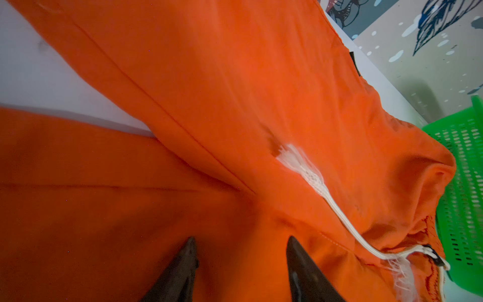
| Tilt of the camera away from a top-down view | 35° |
